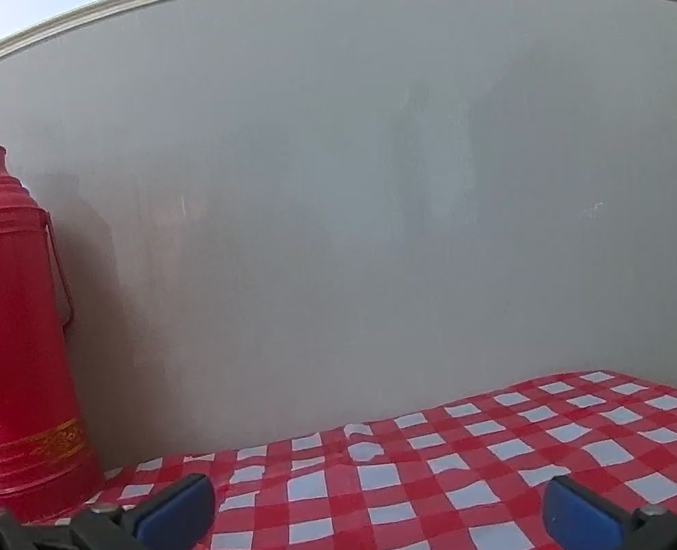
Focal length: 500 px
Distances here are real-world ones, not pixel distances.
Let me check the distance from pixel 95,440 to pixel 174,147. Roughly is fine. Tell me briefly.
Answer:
That's roughly 35 centimeters.
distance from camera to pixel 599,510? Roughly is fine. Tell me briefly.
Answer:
Roughly 9 centimeters from the viewpoint.
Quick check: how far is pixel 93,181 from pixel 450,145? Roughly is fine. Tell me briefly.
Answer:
About 42 centimeters.
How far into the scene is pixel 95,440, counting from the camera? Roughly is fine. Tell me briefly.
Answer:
Approximately 53 centimeters.
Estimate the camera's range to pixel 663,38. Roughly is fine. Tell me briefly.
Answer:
60 centimeters from the camera.
